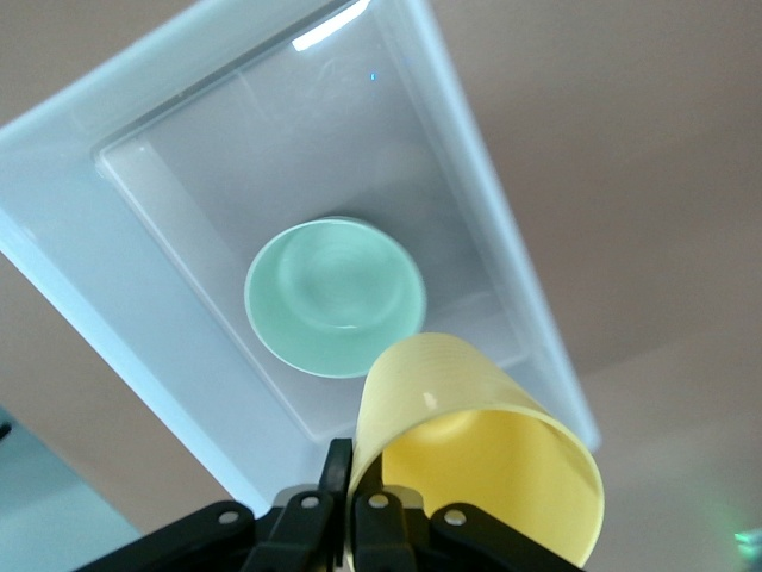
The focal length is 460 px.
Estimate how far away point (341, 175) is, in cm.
31.6
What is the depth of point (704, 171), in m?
0.315
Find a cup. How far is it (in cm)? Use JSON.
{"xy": [335, 292], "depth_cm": 35.5}
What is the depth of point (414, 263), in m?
0.345
